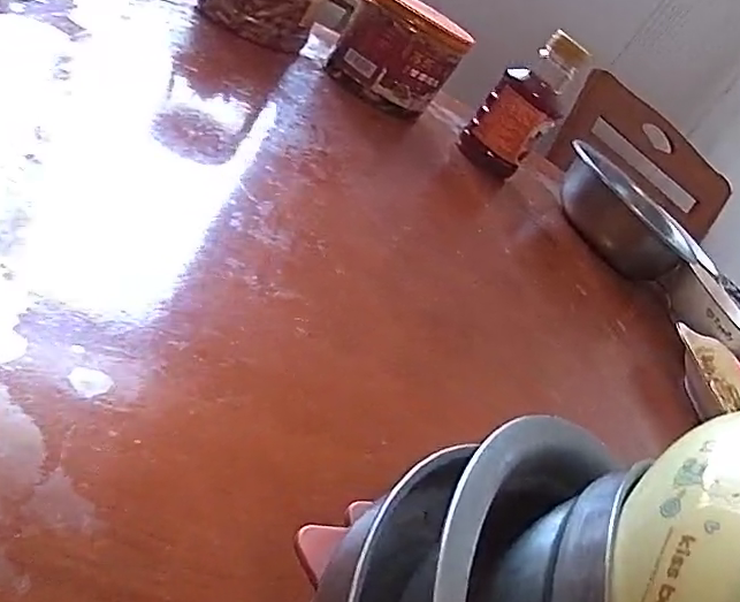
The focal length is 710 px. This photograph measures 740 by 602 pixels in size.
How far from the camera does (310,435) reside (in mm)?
245

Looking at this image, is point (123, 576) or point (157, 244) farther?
point (157, 244)

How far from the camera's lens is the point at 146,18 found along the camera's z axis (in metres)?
0.490

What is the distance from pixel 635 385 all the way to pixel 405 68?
304 millimetres

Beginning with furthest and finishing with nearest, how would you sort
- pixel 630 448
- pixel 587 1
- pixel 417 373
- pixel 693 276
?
pixel 587 1, pixel 693 276, pixel 630 448, pixel 417 373

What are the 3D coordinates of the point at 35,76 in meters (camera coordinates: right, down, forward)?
(-0.164, -0.131, 0.337)

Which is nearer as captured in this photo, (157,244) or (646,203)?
(157,244)

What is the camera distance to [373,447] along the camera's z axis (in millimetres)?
261

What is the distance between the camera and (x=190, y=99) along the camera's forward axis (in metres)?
0.407

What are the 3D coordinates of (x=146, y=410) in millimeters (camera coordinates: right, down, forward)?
(-69, 33, 209)

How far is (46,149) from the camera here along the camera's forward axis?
0.289 meters

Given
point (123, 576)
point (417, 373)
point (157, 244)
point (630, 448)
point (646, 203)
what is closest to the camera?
point (123, 576)

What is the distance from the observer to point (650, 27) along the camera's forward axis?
1.439 meters

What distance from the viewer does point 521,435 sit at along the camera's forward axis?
149mm

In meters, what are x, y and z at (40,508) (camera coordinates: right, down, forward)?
(-0.085, 0.052, 0.163)

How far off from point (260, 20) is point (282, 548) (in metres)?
0.478

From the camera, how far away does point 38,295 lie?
0.219 m

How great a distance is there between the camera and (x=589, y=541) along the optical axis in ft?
0.387

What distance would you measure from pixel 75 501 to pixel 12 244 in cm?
10.9

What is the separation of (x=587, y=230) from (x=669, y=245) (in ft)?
0.270

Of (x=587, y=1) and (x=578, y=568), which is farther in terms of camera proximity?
(x=587, y=1)

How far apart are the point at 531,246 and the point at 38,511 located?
45.7 cm

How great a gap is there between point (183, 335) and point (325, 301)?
0.085 metres
